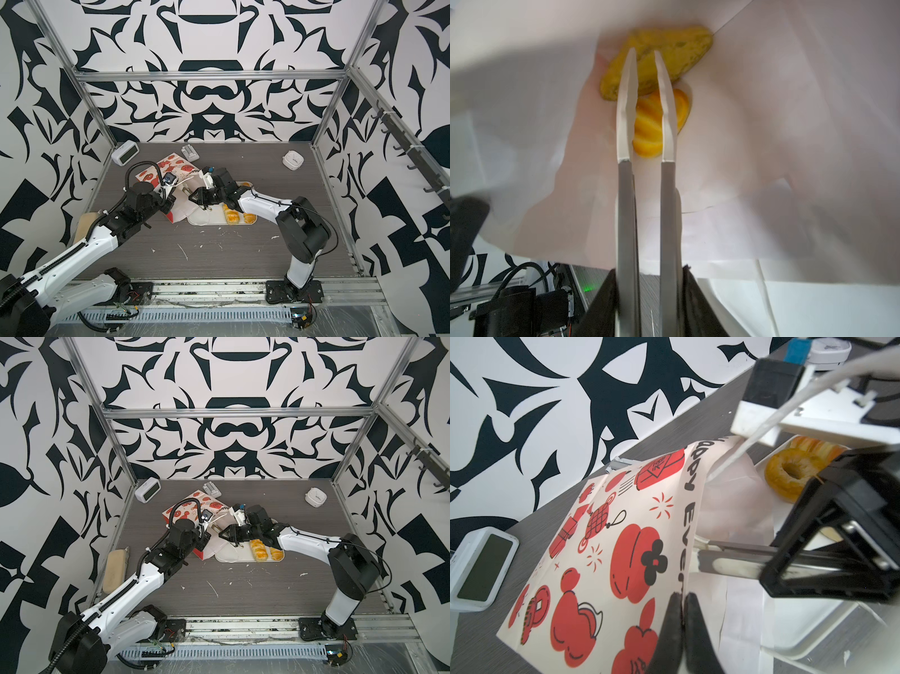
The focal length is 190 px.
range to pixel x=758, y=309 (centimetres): 17.3
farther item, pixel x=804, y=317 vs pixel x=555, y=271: pixel x=555, y=271
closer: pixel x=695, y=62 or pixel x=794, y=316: pixel x=794, y=316
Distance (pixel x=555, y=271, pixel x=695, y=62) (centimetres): 47.1
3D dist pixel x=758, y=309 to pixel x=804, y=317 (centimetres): 3.2
